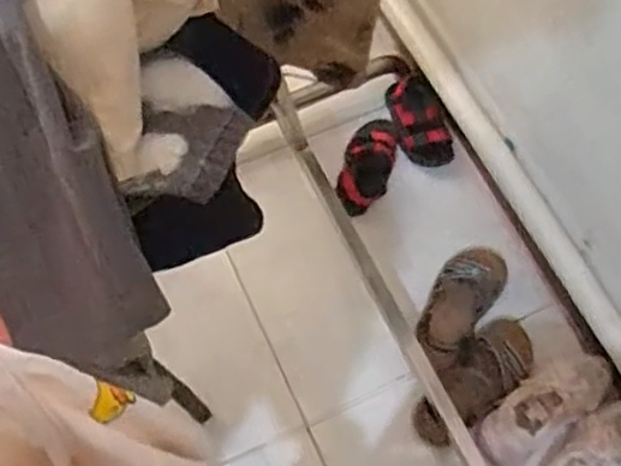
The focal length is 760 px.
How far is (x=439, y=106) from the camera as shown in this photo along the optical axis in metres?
1.376

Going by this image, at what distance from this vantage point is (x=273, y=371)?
126.4cm

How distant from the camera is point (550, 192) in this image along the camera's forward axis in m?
1.223

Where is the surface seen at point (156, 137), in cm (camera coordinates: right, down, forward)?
(-11.9, -7.4, 59.8)

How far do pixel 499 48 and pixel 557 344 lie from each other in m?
0.496

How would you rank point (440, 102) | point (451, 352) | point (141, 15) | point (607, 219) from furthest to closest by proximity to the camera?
point (440, 102) → point (451, 352) → point (607, 219) → point (141, 15)

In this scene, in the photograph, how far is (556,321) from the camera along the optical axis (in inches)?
50.05

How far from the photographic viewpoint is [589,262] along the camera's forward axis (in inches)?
47.34

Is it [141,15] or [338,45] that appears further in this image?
[338,45]

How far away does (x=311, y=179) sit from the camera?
1399 mm

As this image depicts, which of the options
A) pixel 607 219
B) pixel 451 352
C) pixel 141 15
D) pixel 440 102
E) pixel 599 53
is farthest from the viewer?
pixel 440 102

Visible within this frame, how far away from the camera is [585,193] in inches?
44.46

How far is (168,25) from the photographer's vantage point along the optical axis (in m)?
0.617

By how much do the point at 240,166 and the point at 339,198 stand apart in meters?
0.193

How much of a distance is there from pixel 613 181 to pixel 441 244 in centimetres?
34.4

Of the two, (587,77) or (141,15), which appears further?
(587,77)

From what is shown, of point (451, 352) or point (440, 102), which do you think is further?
point (440, 102)

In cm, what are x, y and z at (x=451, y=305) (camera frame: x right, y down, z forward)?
(23.2, 12.0, 124.9)

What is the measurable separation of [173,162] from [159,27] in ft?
0.371

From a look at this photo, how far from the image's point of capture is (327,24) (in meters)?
1.076

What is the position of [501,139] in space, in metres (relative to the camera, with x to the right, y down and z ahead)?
(0.325, -0.158, 1.282)

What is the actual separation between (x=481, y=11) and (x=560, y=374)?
576mm

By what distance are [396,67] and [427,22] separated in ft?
0.572
